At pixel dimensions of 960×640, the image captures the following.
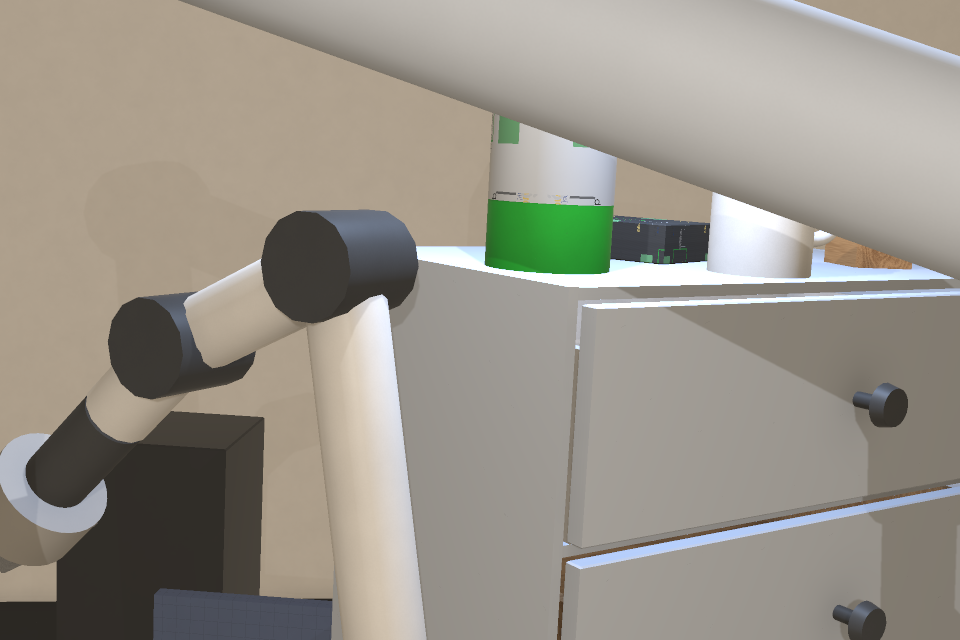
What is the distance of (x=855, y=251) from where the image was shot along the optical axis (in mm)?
871

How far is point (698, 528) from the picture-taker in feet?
2.319

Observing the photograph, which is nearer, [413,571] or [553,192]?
[413,571]

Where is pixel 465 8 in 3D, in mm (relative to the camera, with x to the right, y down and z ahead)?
(-4, -90, 350)

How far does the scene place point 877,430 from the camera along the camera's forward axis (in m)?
0.773

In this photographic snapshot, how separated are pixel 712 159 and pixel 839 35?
49 millimetres

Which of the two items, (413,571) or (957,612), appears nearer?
(413,571)

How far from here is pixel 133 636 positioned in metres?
2.868

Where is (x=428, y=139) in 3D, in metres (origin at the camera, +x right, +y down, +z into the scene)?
(-0.153, -0.536, 3.602)

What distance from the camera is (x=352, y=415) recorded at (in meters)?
0.613

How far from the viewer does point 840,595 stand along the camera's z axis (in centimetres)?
77.4

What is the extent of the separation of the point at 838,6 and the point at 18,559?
3.497 meters

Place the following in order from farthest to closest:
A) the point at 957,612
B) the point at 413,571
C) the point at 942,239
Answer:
the point at 957,612, the point at 413,571, the point at 942,239

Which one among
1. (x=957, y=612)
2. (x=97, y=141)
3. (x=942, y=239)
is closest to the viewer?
(x=942, y=239)

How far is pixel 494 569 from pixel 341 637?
0.201 m

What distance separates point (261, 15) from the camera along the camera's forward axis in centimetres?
37.4

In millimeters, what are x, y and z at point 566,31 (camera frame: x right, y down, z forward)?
(25, -82, 345)

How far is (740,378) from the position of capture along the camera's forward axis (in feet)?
2.271

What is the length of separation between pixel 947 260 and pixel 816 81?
0.216 ft

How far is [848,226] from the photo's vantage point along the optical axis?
0.355 meters

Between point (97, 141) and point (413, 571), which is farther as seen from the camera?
point (97, 141)

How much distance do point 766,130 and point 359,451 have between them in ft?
1.081

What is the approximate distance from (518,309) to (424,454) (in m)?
0.133
